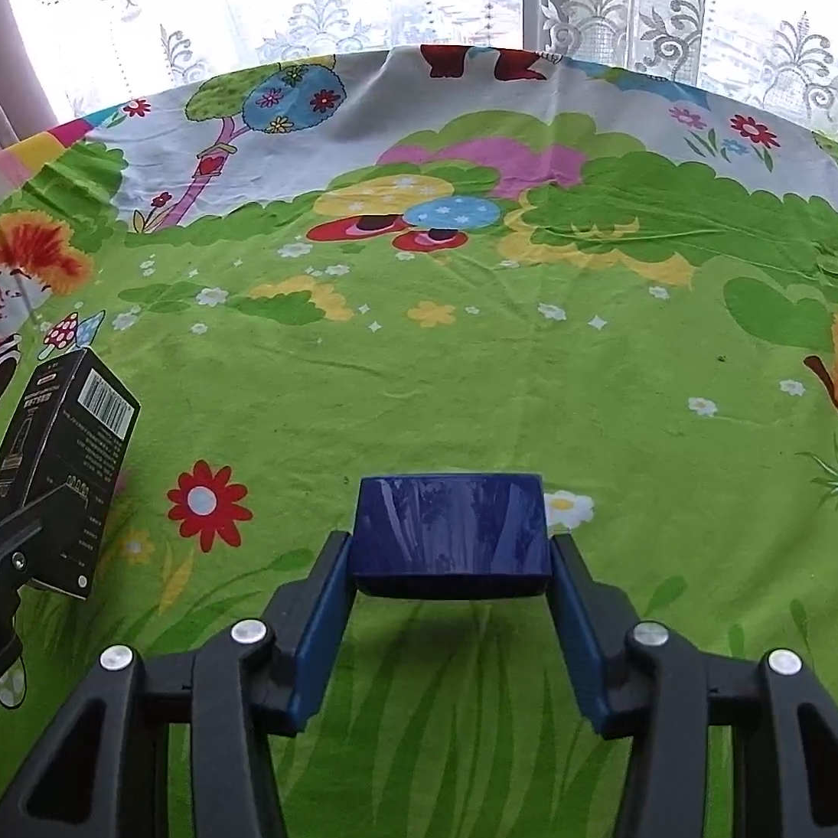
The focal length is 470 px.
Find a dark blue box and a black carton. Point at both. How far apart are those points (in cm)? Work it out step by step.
Dark blue box: at (429, 536), depth ≈ 10.6 cm
Black carton: at (72, 425), depth ≈ 12.2 cm
Offset across the image ≈ 12.7 cm
Depth offset = 12.2 - 10.6 = 1.6 cm
Total distance = √(offset across the image² + depth offset²) = √(12.7² + 1.6²) = 12.8 cm
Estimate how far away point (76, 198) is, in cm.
26.9
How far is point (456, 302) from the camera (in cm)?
21.0
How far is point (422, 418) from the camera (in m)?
0.173
